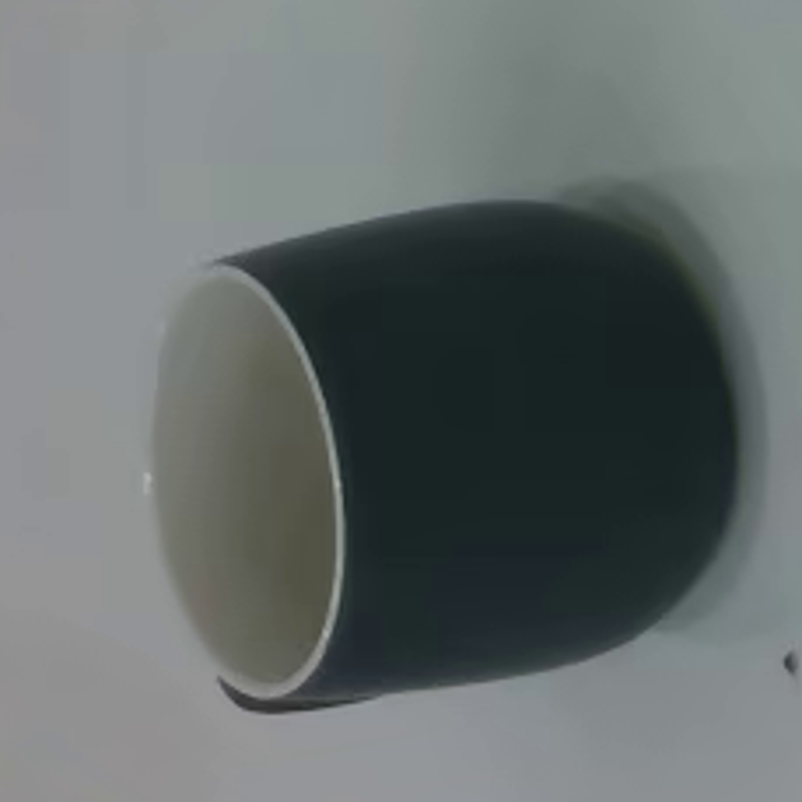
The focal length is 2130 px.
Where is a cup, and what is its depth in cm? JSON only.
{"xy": [443, 432], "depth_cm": 36.2}
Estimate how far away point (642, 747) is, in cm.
44.3
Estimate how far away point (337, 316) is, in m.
0.361
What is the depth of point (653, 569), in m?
0.399
